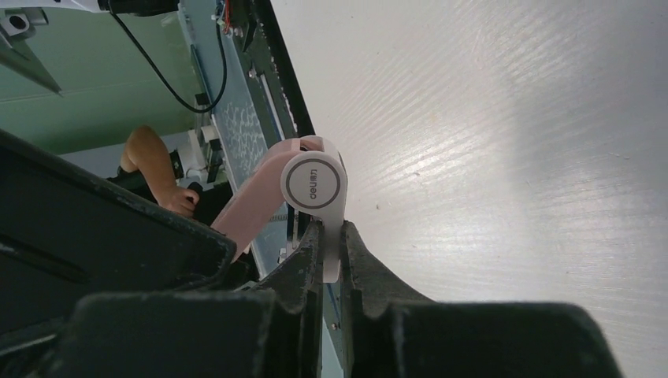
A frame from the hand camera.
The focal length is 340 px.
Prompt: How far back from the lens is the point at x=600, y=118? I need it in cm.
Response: About 12.1 cm from the camera.

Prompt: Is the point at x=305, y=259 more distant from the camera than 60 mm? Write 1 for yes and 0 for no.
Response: 1

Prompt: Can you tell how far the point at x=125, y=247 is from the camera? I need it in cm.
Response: Looks like 8.9 cm.

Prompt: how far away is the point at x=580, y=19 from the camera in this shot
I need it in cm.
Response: 11.7 cm, roughly.

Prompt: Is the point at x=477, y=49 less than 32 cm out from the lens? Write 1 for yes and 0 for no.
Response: 1

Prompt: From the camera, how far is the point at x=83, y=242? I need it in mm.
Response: Roughly 86 mm.

